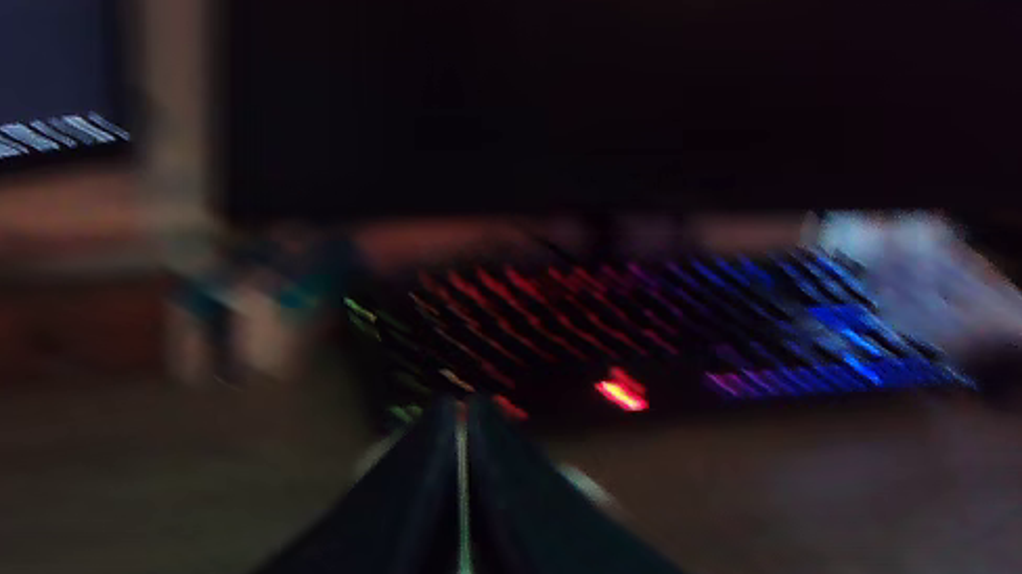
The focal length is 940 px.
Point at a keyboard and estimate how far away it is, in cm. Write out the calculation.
Position in the image: (620, 338)
Edge pixels: (356, 346), (891, 328)
Size in pixels = √((891 - 356)² + (346 - 328)²) = 535 px
Actual size ≈ 33.7 cm
Depth = focal length · actual size / size in pixels = 940 · 33.7 / 535 = 59.2 cm
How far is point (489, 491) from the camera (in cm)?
9.9
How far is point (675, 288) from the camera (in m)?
0.61
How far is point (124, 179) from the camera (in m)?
0.60
